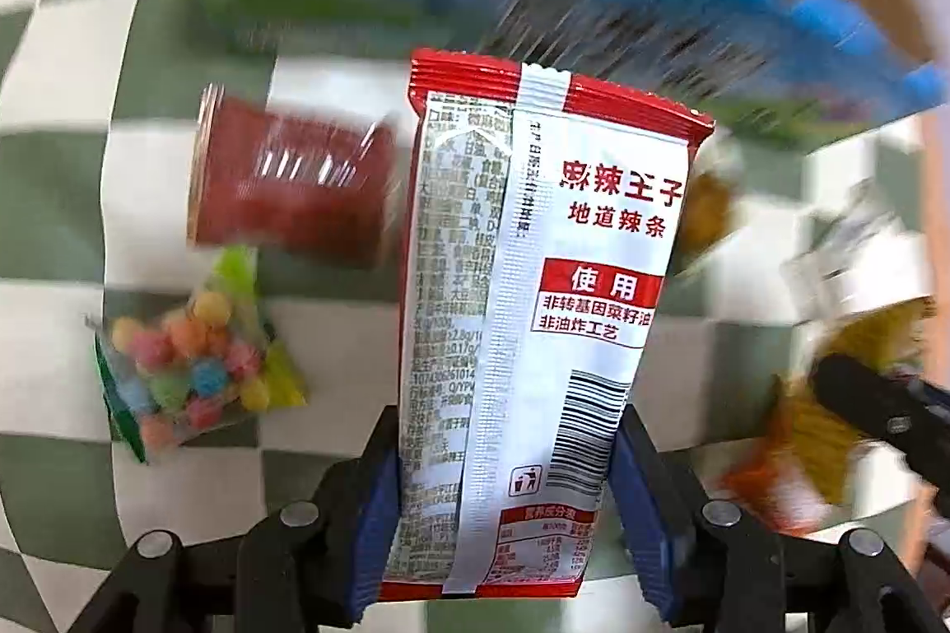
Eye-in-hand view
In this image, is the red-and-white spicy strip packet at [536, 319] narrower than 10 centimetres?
Yes.
